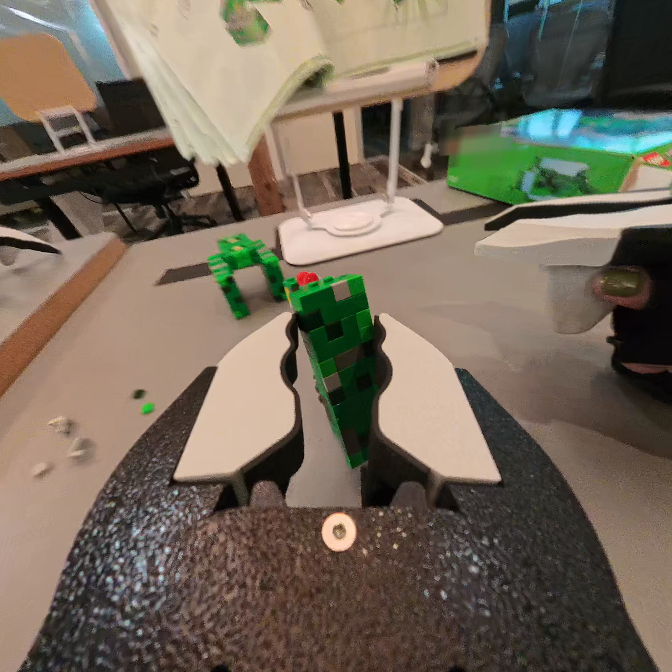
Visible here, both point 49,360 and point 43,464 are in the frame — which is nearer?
point 43,464

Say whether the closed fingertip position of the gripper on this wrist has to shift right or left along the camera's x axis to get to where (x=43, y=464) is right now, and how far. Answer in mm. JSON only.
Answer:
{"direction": "left", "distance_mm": 213}

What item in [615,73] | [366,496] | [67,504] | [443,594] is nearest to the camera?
[443,594]

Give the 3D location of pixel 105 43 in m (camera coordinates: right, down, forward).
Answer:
(-2.072, -2.626, 2.535)

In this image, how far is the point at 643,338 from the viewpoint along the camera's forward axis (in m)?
0.132

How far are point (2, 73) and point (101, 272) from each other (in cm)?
153.3

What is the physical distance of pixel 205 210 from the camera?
2.924 m

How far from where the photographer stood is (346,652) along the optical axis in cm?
3.8

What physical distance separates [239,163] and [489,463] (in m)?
3.908

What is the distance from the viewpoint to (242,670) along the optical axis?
36 millimetres

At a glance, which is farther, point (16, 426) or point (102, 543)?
point (16, 426)

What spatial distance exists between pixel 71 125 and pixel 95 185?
0.302m

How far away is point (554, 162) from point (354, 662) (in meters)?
0.473

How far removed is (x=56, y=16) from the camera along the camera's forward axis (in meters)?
2.400

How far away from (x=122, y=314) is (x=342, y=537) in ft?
1.324

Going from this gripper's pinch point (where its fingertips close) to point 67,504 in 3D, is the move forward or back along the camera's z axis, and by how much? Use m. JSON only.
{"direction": "forward", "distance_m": 0.040}

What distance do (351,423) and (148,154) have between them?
1.742 metres

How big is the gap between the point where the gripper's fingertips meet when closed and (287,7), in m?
0.281

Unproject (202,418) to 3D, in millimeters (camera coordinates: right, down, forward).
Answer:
(-35, 22, 75)

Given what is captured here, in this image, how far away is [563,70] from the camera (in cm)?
244.7

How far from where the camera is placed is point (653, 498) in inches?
5.63

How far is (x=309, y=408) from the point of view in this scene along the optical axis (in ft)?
0.696

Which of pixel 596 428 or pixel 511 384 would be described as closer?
pixel 596 428

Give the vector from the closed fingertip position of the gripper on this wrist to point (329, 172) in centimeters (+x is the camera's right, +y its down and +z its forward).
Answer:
(-7.3, -193.1, 319.8)

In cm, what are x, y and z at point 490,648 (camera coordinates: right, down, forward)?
(2.1, 4.2, 3.8)

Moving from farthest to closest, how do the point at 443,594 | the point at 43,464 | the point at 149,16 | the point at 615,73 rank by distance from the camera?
1. the point at 615,73
2. the point at 149,16
3. the point at 43,464
4. the point at 443,594

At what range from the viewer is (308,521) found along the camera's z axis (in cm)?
5.1
